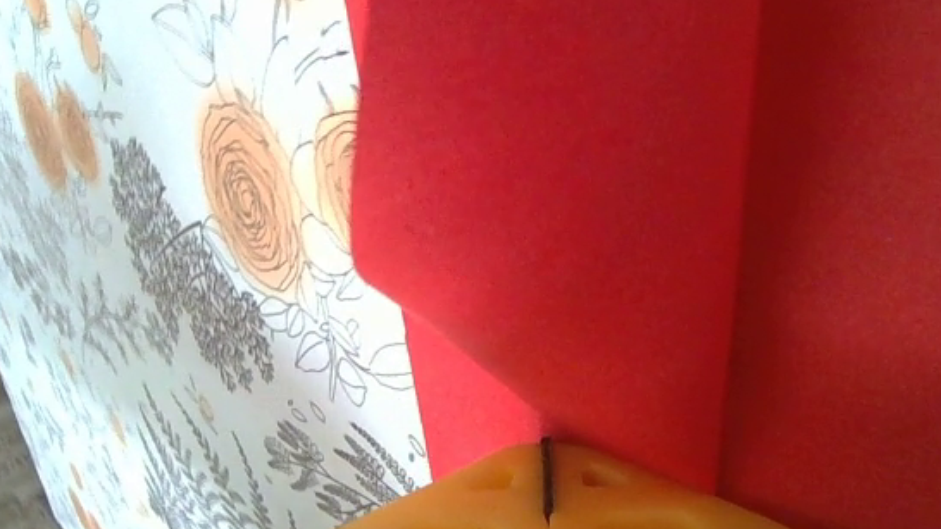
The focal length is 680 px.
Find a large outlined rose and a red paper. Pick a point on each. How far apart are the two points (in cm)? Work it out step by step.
Large outlined rose: pixel (247, 168), depth ≈ 13.1 cm
Red paper: pixel (492, 66), depth ≈ 7.9 cm
Gap in the image plane ≈ 5.2 cm
Depth gap = 13.1 − 7.9 = 5.2 cm
Straight-line distance = √(gap in the image plane² + depth gap²) = √(5.2² + 5.2²) = 7.4 cm
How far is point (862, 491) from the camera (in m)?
0.063
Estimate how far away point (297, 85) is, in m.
0.110
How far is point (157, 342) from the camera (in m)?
0.206
